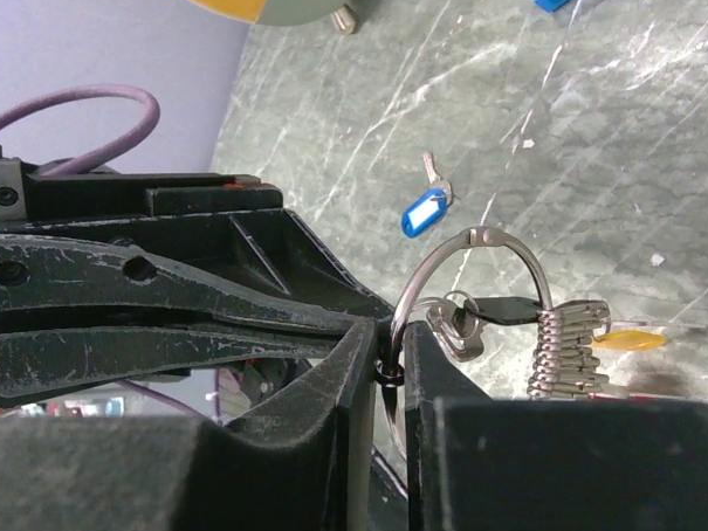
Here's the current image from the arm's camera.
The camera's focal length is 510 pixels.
Q1. please estimate depth for the spot at (x=273, y=374)
[A] 20.6 inches
[B] 36.2 inches
A1. A

Q2. Distance from camera to the spot at (x=253, y=241): does it exceed 20 inches?
[A] Yes
[B] No
A2. B

Q3. The spot at (x=614, y=47) to the spot at (x=492, y=118), how far?
[A] 3.5 inches
[B] 13.6 inches
[C] 8.6 inches
[D] 5.5 inches
A3. A

Q4. Which lies at the greater depth: the spot at (x=465, y=119) or the spot at (x=376, y=524)?
[A] the spot at (x=376, y=524)
[B] the spot at (x=465, y=119)
A4. B

